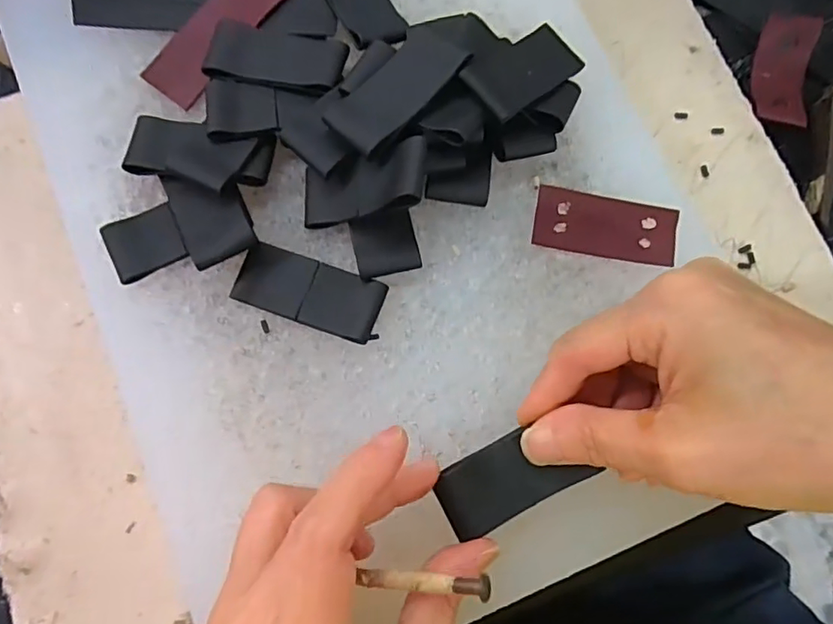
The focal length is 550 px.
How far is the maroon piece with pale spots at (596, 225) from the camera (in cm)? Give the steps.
Opposite edges: (534, 215), (676, 241)
True span ≈ 6.2 cm
Span in pixels = √((676 − 534)² + (241 − 215)²) = 144 px
Depth = focal length × true span ÷ span in pixels = 550 × 6.2 ÷ 144 = 23.7 cm
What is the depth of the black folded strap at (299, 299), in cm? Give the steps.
Opposite edges: (240, 269), (378, 316)
True span ≈ 6.1 cm
Span in pixels = √((378 − 240)² + (316 − 269)²) = 146 px
Depth = focal length × true span ÷ span in pixels = 550 × 6.1 ÷ 146 = 23.0 cm
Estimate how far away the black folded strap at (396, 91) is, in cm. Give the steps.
Opposite edges: (344, 138), (450, 42)
True span ≈ 5.8 cm
Span in pixels = √((450 − 344)² + (138 − 42)²) = 143 px
Depth = focal length × true span ÷ span in pixels = 550 × 5.8 ÷ 143 = 22.3 cm
